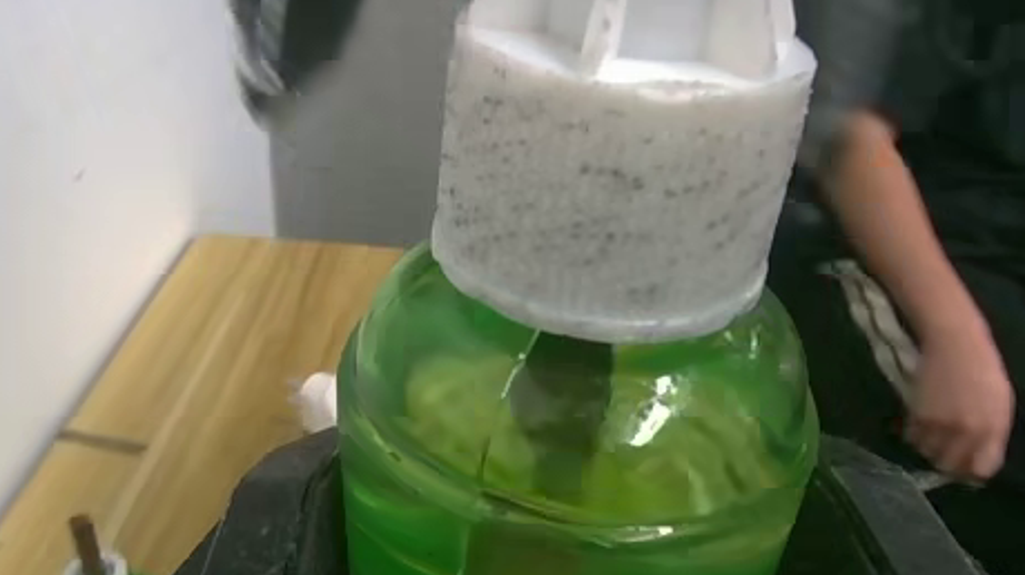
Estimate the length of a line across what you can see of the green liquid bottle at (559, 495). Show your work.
True span ~ 3.7 cm
Opposite edges: (345, 466), (789, 527)
Apparent span = sqrt((789 - 345)**2 + (527 - 466)**2) = 448 px
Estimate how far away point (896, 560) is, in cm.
6.7
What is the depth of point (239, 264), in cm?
58.5
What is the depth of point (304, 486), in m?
0.08
